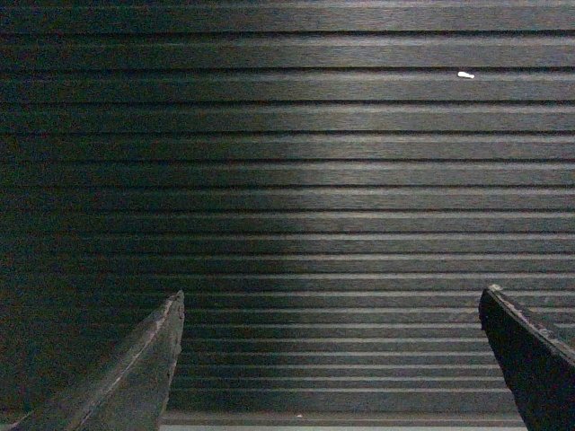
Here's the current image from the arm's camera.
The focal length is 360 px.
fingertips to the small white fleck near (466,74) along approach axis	192 millimeters
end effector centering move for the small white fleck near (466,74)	Right: 107 millimeters / up: 35 millimeters
